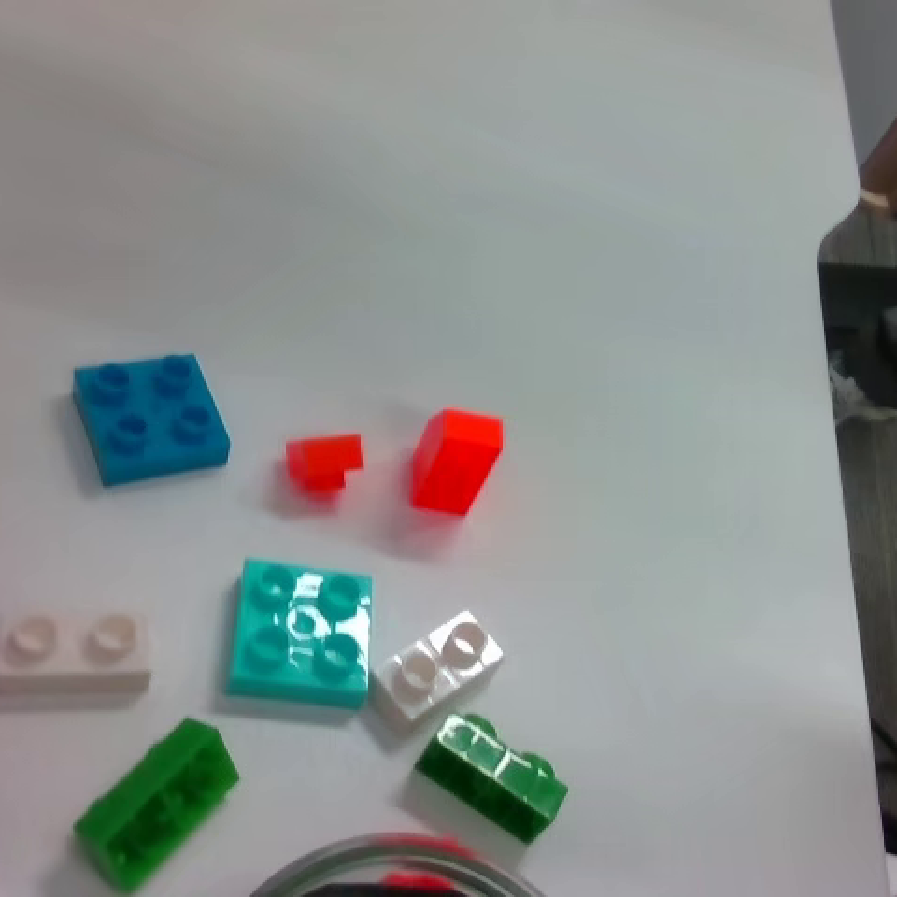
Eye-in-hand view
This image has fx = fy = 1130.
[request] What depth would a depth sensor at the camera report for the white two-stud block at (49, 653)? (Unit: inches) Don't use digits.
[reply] nine inches
